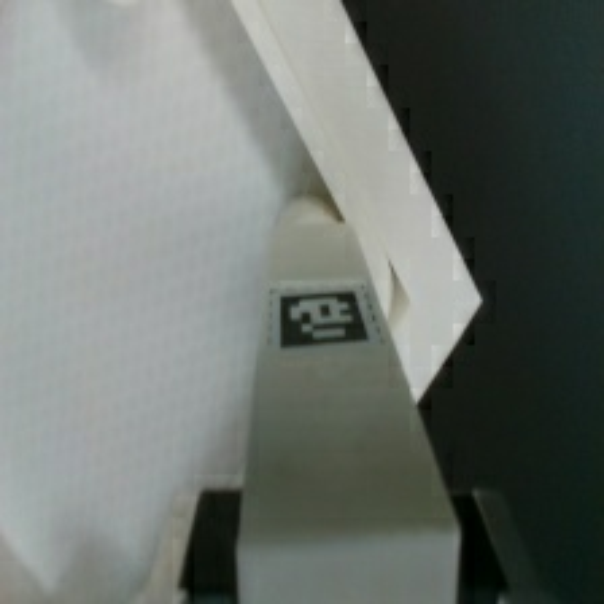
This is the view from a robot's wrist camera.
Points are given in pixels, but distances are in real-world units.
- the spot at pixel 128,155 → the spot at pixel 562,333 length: 20 cm
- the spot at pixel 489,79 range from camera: 18 cm
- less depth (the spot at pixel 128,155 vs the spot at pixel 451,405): the spot at pixel 128,155
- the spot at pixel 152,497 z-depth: 20 cm
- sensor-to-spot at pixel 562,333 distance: 20 cm
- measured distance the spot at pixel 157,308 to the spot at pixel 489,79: 15 cm
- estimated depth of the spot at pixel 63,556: 20 cm
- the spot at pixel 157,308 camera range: 19 cm
